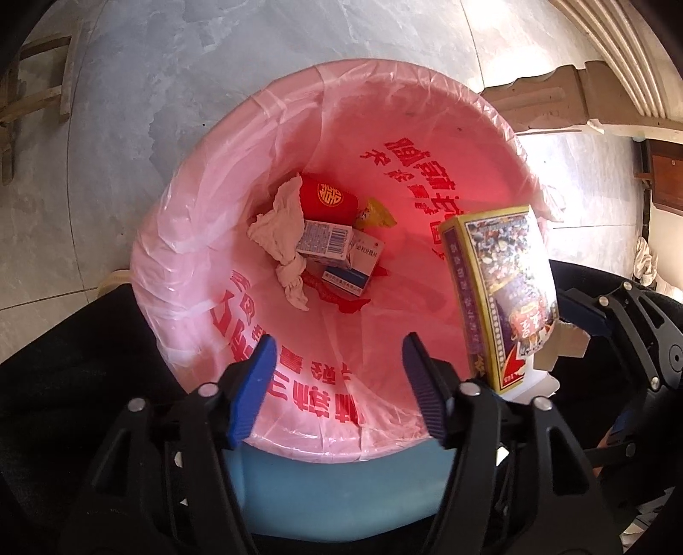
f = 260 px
How far is the spot at (373, 107) from where the picture was taken? I need it in meters.

0.123 metres

Give me the range from the camera to the pink bag at (192, 239). I need it in meters.

0.101 metres

I'd like to know the distance between the pink bag at (192, 239) and the blue bin at (342, 495). I need it in meters.

0.254 metres

Tell which is farther away: the yellow wrapper at (376, 214) or the blue bin at (342, 495).

The yellow wrapper

How far off is the red box at (329, 199) from the crumpled white tissue at (282, 239)? I need it in meters.

0.073 metres

Looking at this photo, is the crumpled white tissue at (282, 239) or the spot at (425, 181) farther from where the picture was taken?

The crumpled white tissue at (282, 239)

Estimate how far the spot at (476, 74) lies from the yellow wrapper at (376, 214) in the physical scene. I need it in meters.

0.412 metres

In terms of distance to the camera, which is greater: the red box at (329, 199) or the spot at (476, 74)?

The spot at (476, 74)

